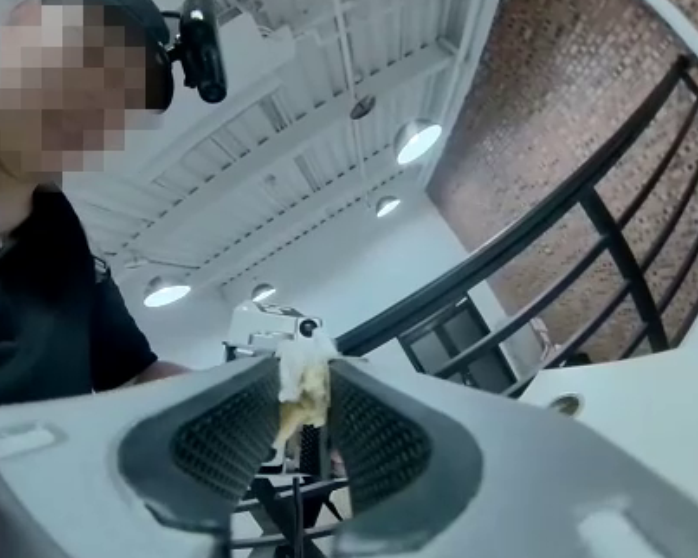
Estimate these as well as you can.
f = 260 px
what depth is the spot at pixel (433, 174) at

Its depth is about 5.04 m.

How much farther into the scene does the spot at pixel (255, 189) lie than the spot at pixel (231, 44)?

Approximately 2.30 m.

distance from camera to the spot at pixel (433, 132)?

Estimated at 2.09 m.

